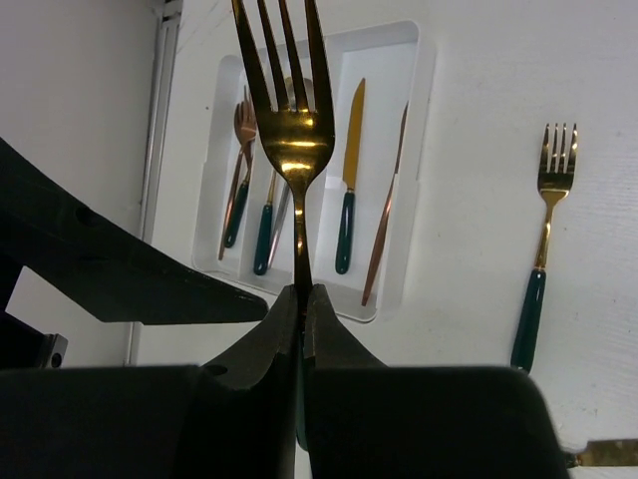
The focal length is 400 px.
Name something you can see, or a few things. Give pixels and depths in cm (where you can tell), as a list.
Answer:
- gold fork (284, 100): 12.3 cm
- white cutlery tray (404, 60): 37.0 cm
- gold knife (349, 180): 39.7 cm
- copper knife (384, 220)

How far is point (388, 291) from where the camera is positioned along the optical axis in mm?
343

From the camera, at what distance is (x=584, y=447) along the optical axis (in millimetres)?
281

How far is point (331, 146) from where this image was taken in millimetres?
127

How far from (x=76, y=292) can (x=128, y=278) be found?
26 millimetres

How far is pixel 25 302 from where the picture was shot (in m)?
0.612

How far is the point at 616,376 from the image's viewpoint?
272 millimetres

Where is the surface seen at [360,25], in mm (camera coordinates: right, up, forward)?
(41, 223, 402)

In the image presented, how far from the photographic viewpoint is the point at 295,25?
1.476 feet

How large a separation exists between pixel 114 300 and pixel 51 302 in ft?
1.991

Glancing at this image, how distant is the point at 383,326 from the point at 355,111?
0.216m

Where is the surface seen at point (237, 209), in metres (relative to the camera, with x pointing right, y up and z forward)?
(-0.103, 0.041, 0.487)

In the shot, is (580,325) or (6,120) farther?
(6,120)

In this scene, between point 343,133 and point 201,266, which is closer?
point 343,133

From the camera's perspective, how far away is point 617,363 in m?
0.271

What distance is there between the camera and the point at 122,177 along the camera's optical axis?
0.711 metres

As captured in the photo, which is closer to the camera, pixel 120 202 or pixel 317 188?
pixel 317 188

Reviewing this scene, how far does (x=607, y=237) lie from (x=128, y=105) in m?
0.732
